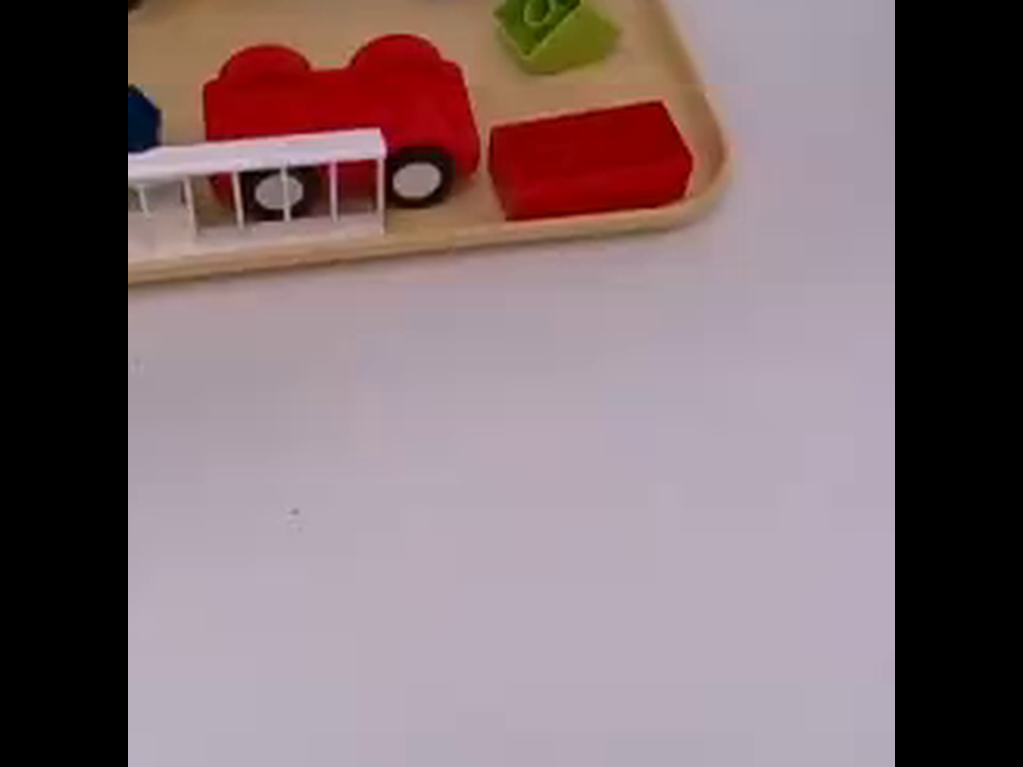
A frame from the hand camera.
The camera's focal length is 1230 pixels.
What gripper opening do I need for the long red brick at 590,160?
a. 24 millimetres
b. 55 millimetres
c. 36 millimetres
c. 36 millimetres

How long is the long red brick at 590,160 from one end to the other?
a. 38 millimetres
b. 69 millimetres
b. 69 millimetres

